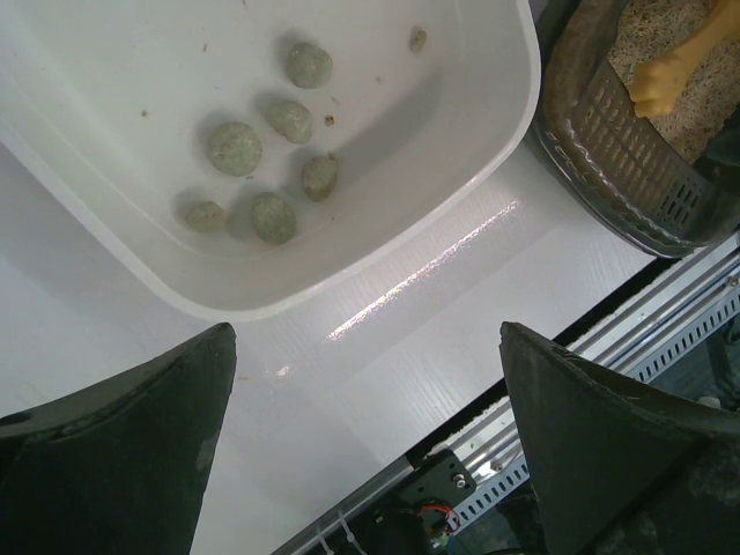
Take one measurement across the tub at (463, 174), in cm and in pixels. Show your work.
Physical size ≈ 26.3 cm
Edges: (21, 161), (502, 161)
Size in the image = 502 - 21 = 481 px
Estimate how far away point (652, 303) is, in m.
0.50
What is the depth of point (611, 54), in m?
0.36
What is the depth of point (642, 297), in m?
0.49
